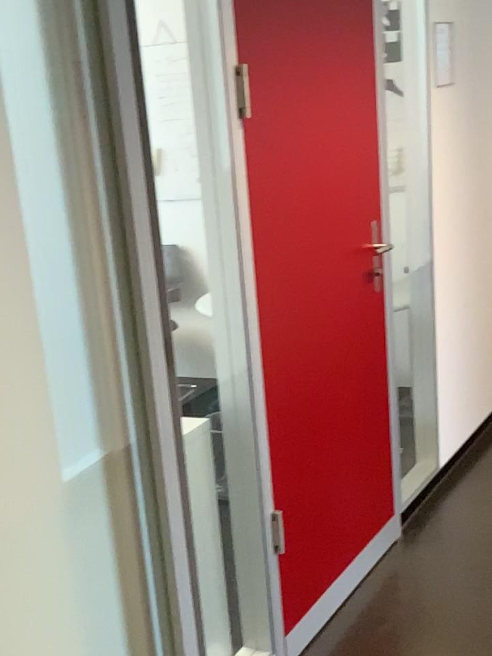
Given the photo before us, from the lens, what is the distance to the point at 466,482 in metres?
4.30

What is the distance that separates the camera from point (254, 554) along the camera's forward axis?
2.91 meters

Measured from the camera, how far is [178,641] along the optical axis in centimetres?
225

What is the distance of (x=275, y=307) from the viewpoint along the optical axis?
2.96m

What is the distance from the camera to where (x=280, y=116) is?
2969 mm

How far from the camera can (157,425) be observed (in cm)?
218

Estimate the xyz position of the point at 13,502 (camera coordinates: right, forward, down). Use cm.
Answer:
(-42, 194, 31)

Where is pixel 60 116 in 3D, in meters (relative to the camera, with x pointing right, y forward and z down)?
(-0.33, 2.00, -0.38)

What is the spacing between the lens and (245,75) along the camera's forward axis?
2750 millimetres

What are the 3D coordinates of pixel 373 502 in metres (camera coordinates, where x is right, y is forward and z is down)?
(0.44, 3.69, 0.59)

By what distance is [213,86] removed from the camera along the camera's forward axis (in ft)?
8.58

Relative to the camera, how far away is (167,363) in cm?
224
